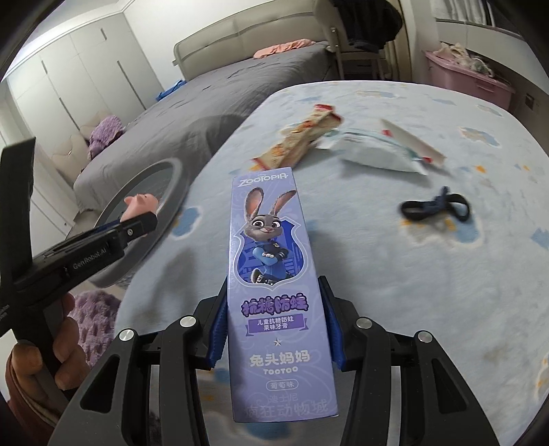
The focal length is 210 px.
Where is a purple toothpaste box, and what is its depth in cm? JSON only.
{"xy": [279, 347], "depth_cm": 7.8}
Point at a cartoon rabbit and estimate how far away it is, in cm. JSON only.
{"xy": [261, 228], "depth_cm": 11.6}
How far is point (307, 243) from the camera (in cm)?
10.7
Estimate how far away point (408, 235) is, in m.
0.149
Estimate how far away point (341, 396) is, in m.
0.099
